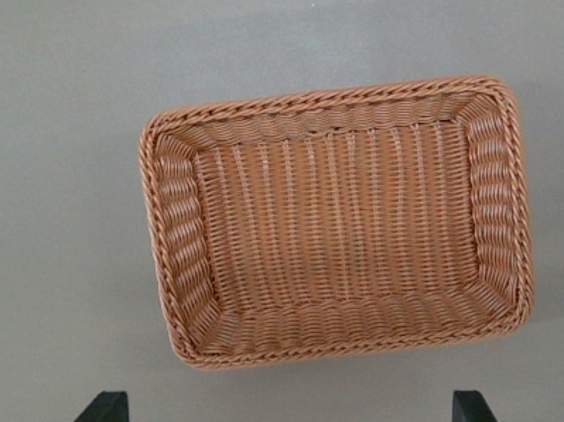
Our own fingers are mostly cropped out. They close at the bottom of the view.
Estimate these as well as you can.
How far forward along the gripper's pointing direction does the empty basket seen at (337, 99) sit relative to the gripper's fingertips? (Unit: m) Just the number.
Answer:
0.325
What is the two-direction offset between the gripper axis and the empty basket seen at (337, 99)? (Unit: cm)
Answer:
right by 1.9 / up by 11.9
